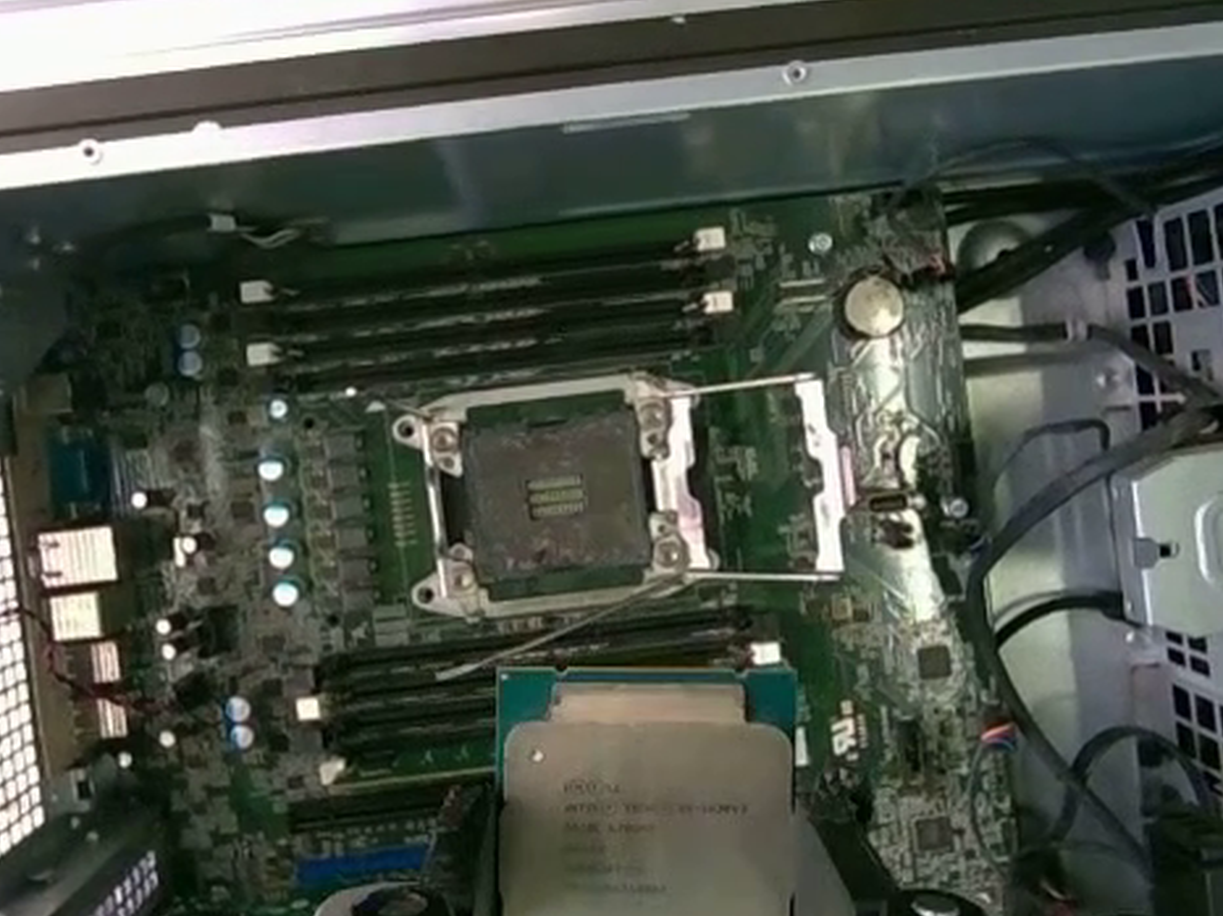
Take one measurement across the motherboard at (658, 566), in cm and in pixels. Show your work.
True span ~ 28.0 cm
Edges: (138, 605), (967, 543)
Span in the image = sqrt((967 - 138)**2 + (605 - 543)**2) = 831 px
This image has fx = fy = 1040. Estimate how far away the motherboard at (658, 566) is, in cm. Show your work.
Distance = focal length * true span / span in the image = 1040 * 28.0 / 831 = 35.0 cm
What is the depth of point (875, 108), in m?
0.228
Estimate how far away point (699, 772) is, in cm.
15.3
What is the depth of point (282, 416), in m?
0.344
